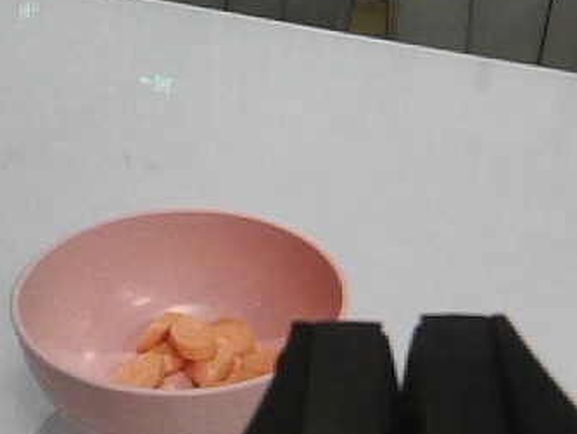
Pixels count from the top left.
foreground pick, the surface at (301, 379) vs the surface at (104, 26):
The surface at (301, 379).
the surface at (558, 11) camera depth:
125.2cm.
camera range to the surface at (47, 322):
37.4cm.
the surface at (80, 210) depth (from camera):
53.2cm.
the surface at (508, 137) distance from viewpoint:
69.4cm.
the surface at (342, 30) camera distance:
128.6cm.
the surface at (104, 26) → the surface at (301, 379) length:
80.6cm.
